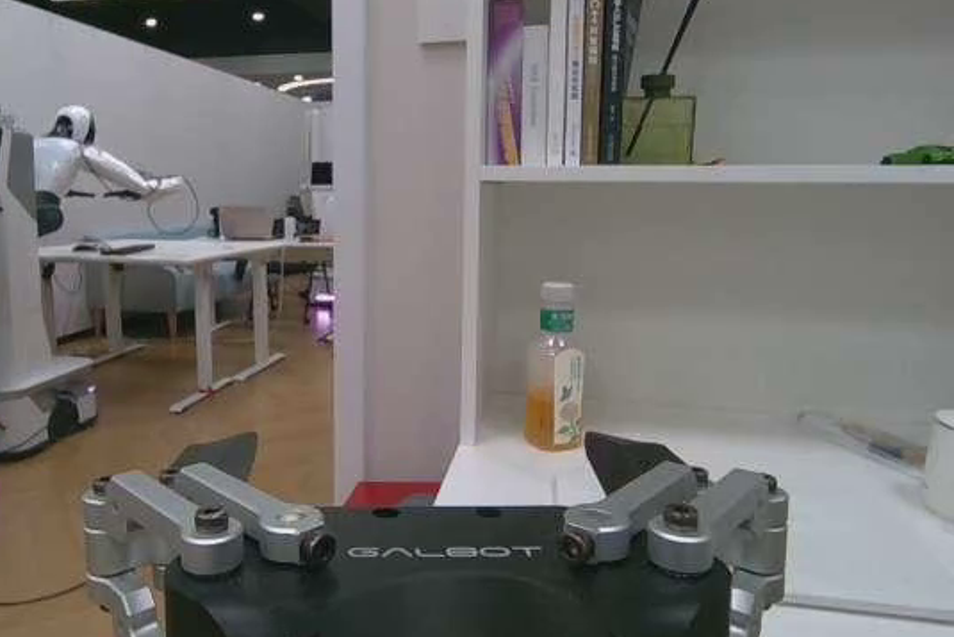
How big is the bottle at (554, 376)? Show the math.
Real size ≈ 20.6 cm
Edge pixels: (551, 450), (560, 283)
Size in the image = sqrt((560 - 551)^2 + (450 - 283)^2) = 167 px
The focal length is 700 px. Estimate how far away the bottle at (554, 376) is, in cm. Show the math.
Depth = focal length * real size / size in the image = 700 * 20.6 / 167 = 86.3 cm
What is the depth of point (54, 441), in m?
2.895
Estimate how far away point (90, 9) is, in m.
6.292
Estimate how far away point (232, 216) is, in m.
4.869
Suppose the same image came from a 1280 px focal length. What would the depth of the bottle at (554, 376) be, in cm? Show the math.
Depth = focal length * real size / size in the image = 1280 * 20.6 / 167 = 157.9 cm
